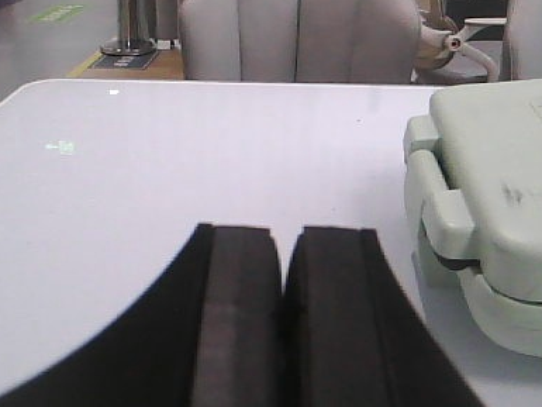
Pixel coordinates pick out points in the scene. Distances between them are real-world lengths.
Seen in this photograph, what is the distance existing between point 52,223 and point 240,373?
1.692 feet

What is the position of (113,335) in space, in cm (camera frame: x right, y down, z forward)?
(-1.9, 1.5, 8.5)

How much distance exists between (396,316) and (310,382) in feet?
0.061

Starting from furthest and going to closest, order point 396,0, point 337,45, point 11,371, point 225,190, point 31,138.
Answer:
point 337,45, point 396,0, point 31,138, point 225,190, point 11,371

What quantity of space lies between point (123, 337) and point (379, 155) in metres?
0.633

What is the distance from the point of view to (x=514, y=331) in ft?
1.227

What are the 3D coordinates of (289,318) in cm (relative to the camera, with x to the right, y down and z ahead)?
(0.3, 1.6, 9.9)

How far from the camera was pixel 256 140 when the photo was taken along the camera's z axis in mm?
740

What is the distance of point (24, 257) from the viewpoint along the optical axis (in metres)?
0.522

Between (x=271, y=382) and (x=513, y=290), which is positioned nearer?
(x=271, y=382)

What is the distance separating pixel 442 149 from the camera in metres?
0.496

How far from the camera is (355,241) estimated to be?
11.2 cm

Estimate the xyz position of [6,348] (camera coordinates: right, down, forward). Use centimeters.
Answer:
(-15.6, 8.4, 42.8)

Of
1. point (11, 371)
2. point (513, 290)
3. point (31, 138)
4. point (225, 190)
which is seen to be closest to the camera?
point (513, 290)

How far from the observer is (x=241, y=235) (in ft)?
0.373

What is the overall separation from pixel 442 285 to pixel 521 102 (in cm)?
15.3

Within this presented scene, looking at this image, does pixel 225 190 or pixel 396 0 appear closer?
pixel 225 190

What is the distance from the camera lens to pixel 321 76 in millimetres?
1448

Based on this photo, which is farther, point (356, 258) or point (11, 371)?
point (11, 371)

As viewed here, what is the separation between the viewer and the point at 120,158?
0.690m

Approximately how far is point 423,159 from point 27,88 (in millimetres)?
599

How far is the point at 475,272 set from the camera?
0.392m
